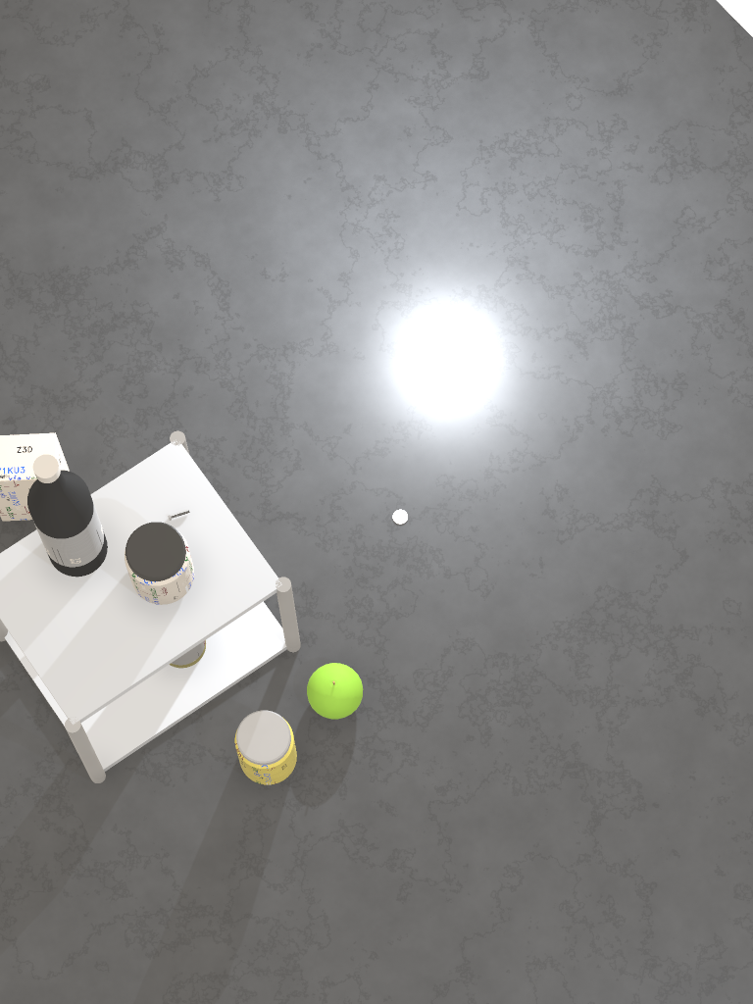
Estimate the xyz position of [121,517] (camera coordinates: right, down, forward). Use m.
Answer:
(-0.326, 0.019, 3.338)

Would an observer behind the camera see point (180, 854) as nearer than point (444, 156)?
Yes

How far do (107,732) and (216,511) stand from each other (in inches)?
14.87

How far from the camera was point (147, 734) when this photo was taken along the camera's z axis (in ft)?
11.505

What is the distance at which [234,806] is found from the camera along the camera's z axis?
3.486 m

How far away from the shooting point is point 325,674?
11.408 ft

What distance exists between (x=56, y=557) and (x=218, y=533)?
213mm

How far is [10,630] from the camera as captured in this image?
3289 mm

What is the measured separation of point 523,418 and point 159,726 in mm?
669

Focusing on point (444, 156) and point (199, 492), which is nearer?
point (199, 492)

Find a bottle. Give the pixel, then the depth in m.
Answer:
(66, 519), 3.126 m

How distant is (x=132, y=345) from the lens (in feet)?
12.177

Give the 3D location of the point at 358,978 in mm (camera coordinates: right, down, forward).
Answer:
(-24, 622, 3406)

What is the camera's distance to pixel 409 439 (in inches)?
143.97

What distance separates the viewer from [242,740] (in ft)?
11.142

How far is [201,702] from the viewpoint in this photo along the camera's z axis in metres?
3.521

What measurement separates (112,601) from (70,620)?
0.058 meters

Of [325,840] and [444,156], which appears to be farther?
[444,156]
